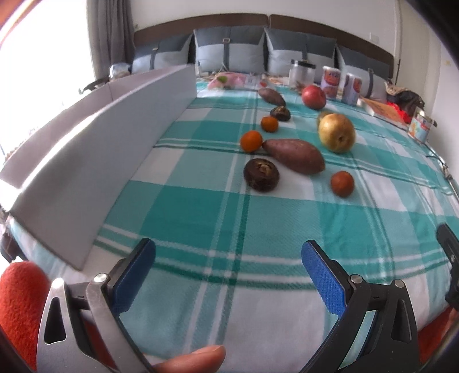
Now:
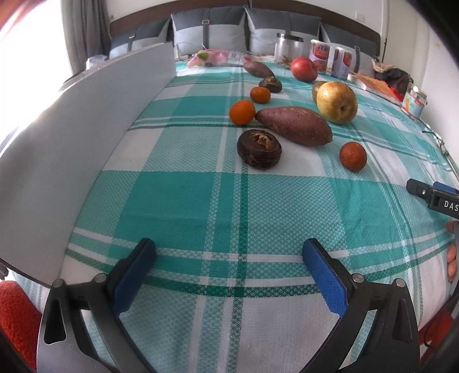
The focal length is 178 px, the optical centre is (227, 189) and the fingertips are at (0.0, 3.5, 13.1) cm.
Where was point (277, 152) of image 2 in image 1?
[274, 179]
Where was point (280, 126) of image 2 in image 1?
[281, 155]
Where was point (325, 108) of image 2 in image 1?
[324, 139]
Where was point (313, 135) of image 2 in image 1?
[308, 164]
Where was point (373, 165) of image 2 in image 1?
[362, 191]
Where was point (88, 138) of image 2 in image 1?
[121, 152]
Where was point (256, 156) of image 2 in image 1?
[257, 181]
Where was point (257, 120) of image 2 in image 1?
[263, 148]
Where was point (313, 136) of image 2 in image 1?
[308, 165]
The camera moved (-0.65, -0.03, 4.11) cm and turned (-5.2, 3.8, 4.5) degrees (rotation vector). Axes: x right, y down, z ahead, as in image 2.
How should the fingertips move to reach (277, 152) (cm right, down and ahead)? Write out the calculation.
Match in image 1: (274, 179)
Lens distortion: small
Corrected for the turn = (274, 179) rotated by (5.2, -3.8, -4.5) degrees = (260, 160)
Shift in x = 260 - 277 = -17 px
Pixels from centre = 260 - 227 = 33 px
Depth = (focal length * move right - pixels from centre * move ahead) / shift = (178 * (-0.65) - 33 * 4.11) / (-17) = (-115.7 - 135.63) / (-17) = -251.33 / (-17) = 14.8 cm
Right of the camera ~ 4.3 cm
Down from the camera ~ -3.2 cm
From the fingertips = (right, down, depth) - fingertips = (4.3, -3.2, 14.8) - (0.0, 3.5, 13.1) = (4.3, -6.7, 1.7) cm
Between the fingers? no
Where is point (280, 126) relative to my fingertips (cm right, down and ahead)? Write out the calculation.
Match in image 1: (281, 155)
Lens distortion: too large to triangulate
Depth ~ 17.6 cm
Right of the camera ~ 5.7 cm
Down from the camera ~ -6.8 cm
From the fingertips = (right, down, depth) - fingertips = (5.7, -6.8, 17.6) - (0.0, 3.5, 13.1) = (5.7, -10.3, 4.5) cm
Between the fingers? no
